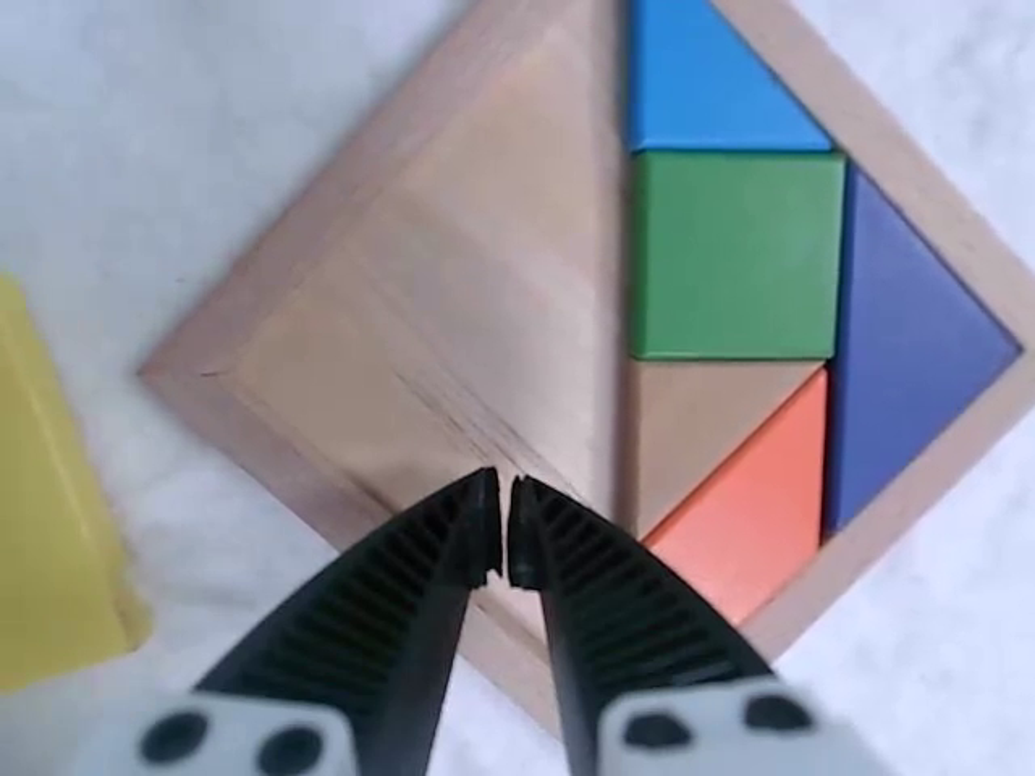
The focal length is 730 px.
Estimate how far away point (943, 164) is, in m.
0.135
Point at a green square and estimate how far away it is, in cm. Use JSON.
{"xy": [736, 249], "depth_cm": 12.5}
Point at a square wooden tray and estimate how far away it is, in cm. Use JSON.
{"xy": [440, 291], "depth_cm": 13.0}
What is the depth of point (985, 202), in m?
0.137
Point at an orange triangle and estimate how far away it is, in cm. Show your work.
Location: (736, 518)
Opposite edges: (731, 454), (818, 546)
Apparent size = sqrt((818 - 731)**2 + (546 - 454)**2) = 127 px
True size ~ 2.4 cm
Depth = focal length * true size / apparent size = 730 * 2.4 / 127 = 13.8 cm
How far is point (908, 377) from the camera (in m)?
0.131
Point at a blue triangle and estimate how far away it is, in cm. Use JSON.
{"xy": [704, 73], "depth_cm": 12.2}
